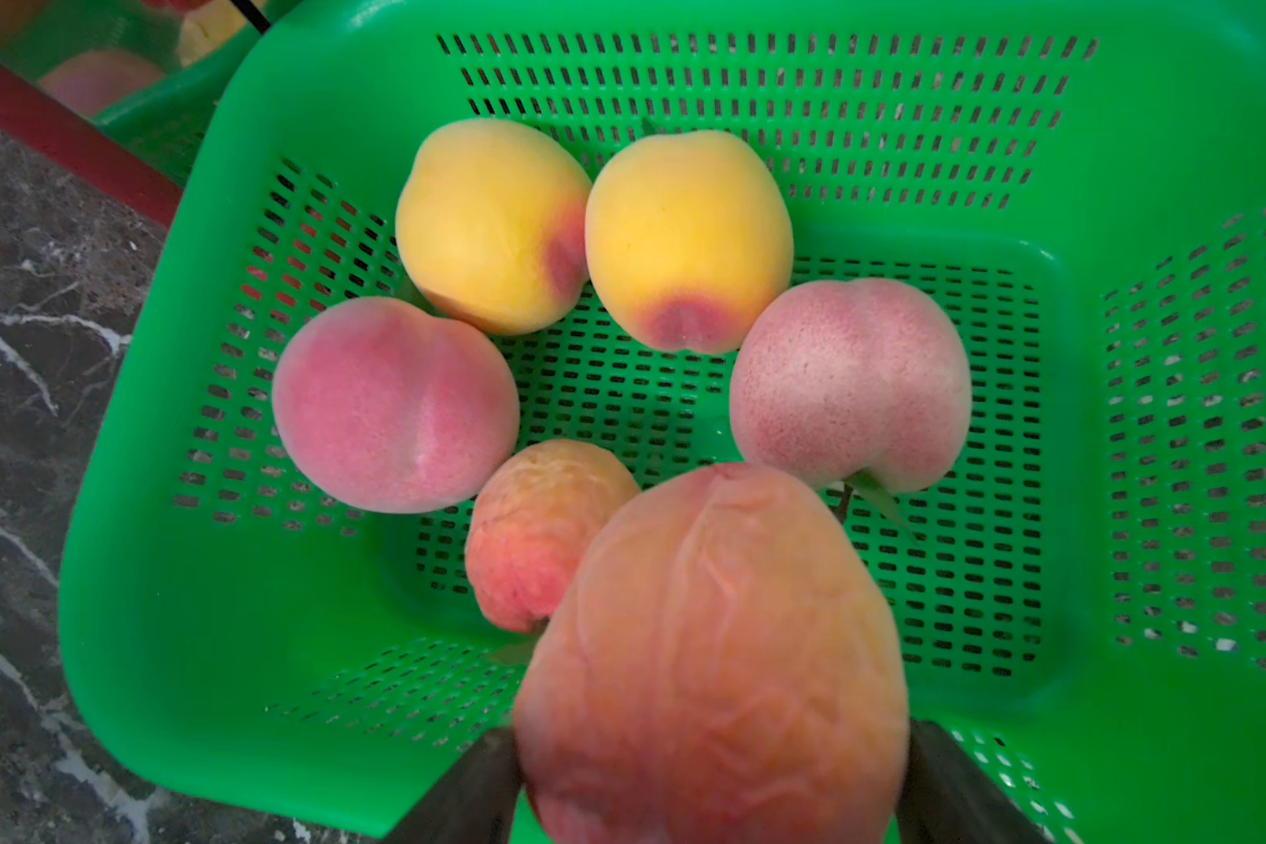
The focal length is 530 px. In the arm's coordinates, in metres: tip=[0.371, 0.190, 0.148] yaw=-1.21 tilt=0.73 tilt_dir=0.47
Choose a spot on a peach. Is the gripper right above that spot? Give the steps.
Peach: pixel (710, 634)
Spot straight below the gripper: (715, 750)
Error right in the image ≈ 0.001 m
Error up in the image ≈ 0.020 m
Image right, in the arm's axes = (cos(yaw), sin(yaw)) = (cos(-1.21), sin(-1.21)) = (0.353, -0.936)
Image up, in the arm's axes = (-sin(yaw), cos(yaw)) = (0.936, 0.353)
Move = error right · image right + error up · image up = 0.001 · (0.353, -0.936) + 0.020 · (0.936, 0.353) = (0.019, 0.006) m
Target = tip + move = (0.371, 0.190) + (0.019, 0.006) = (0.390, 0.196) m
Distance to move = √(0.019² + 0.006²) = 0.01992 m
Lined up (within 0.02 m)? 0.01992 < 0.02, so yes
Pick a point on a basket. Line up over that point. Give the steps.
Basket: pixel (1227, 105)
Spot straight below the gripper: (715, 750)
Error right in the image ≈ 0.158 m
Error up in the image ≈ 0.168 m
Image right, in the arm's axes = (cos(yaw), sin(yaw)) = (cos(-1.21), sin(-1.21)) = (0.353, -0.936)
Image up, in the arm's axes = (-sin(yaw), cos(yaw)) = (0.936, 0.353)
Move = error right · image right + error up · image up = 0.158 · (0.353, -0.936) + 0.168 · (0.936, 0.353) = (0.213, -0.089) m
Target = tip + move = (0.371, 0.190) + (0.213, -0.089) = (0.584, 0.101) m
Distance to move = √(0.213² + (-0.089)²) = 0.231 m
Already lined up (within 0.02 m)? 0.231 ≥ 0.02, so no
